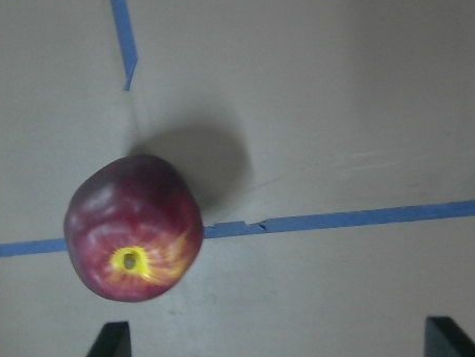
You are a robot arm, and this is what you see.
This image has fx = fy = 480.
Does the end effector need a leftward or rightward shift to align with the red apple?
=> Left for the red apple.
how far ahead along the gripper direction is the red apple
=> Close to 10 cm.
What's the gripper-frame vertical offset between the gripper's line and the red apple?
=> Move 1 cm up.
